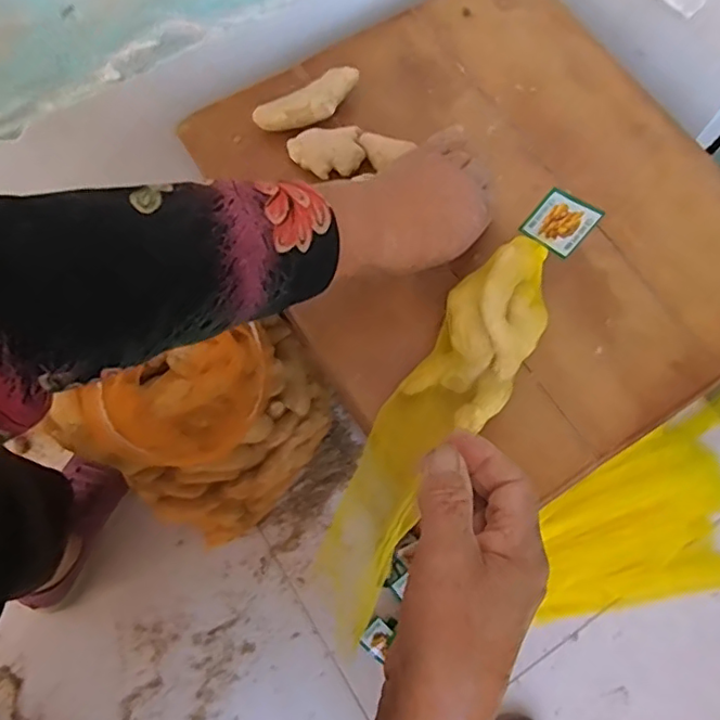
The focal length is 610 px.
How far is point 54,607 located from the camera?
73.2 cm

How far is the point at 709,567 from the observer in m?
0.772

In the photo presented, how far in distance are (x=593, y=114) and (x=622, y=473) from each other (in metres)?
0.434

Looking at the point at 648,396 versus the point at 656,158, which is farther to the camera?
the point at 656,158

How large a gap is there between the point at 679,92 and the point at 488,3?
19.5 cm

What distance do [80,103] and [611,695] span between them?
2.723ft

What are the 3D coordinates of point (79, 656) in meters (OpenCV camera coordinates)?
(-0.334, 0.354, 0.727)

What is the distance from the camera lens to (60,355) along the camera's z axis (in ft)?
0.907

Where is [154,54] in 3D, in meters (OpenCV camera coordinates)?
(-0.161, -0.240, 0.479)

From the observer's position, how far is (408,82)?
499mm

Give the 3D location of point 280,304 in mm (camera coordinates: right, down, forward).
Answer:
(-45, -31, 343)

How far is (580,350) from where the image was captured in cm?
43.2

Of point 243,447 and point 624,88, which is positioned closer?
point 624,88

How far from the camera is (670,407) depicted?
420mm

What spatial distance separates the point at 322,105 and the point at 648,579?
66.8 centimetres

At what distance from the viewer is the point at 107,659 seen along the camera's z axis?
726 mm

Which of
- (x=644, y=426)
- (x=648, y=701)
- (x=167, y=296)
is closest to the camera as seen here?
(x=167, y=296)

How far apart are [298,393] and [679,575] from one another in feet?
1.750

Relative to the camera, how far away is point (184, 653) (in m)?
0.732

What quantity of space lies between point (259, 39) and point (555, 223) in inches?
11.83

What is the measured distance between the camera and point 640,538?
0.741 meters

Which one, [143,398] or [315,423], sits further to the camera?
[315,423]

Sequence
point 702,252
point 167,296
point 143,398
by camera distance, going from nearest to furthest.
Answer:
point 167,296 → point 702,252 → point 143,398
